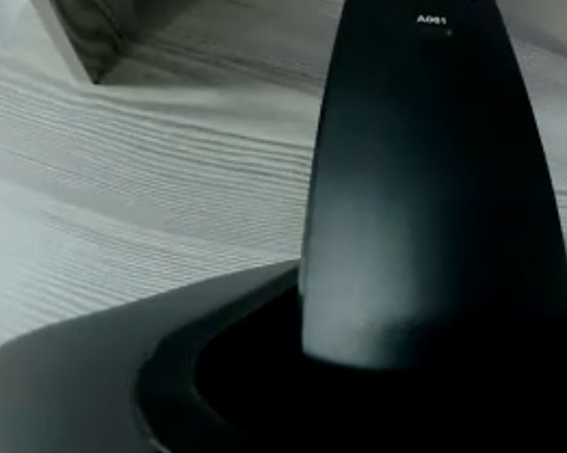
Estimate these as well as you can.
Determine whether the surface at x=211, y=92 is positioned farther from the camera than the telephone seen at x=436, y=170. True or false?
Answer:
true
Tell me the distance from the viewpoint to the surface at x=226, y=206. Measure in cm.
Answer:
15.1 cm
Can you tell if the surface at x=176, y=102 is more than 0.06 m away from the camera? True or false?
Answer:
true
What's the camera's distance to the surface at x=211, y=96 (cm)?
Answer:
15.9 cm
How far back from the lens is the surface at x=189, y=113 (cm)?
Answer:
15.7 cm
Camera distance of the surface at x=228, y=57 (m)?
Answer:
0.164 m
